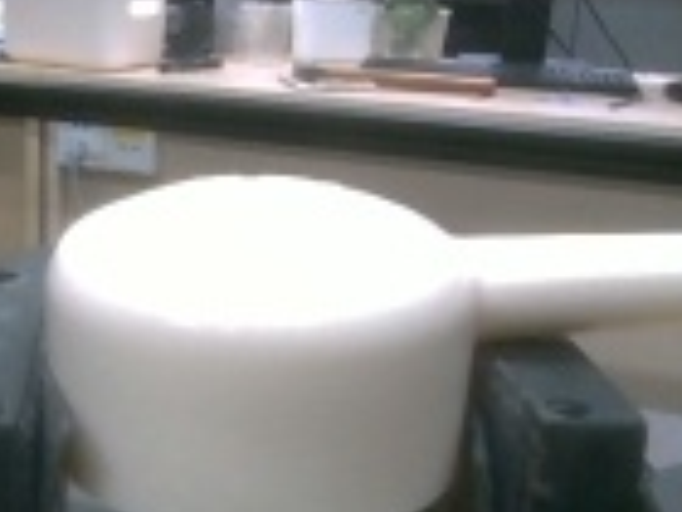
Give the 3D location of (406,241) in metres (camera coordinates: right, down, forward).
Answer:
(0.005, -0.001, 0.089)

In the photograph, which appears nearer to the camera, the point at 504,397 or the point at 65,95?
the point at 504,397

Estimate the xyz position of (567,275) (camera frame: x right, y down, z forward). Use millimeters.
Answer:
(18, 2, 91)

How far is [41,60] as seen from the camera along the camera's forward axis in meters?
1.69

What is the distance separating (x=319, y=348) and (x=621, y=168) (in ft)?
3.44

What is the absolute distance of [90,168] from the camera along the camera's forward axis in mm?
1696

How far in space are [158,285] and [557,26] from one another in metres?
2.06

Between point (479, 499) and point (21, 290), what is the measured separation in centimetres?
4.5

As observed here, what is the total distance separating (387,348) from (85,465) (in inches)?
1.01

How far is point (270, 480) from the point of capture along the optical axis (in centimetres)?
7.8

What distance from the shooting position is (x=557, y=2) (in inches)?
79.05

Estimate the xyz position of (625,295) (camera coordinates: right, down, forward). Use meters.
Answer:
(0.022, 0.003, 0.092)

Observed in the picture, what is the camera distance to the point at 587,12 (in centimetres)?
207.6

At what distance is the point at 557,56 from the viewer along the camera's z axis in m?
2.05

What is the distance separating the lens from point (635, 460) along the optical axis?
0.263ft

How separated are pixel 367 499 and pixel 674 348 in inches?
61.94

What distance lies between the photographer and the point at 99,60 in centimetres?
165.4

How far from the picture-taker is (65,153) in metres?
1.70
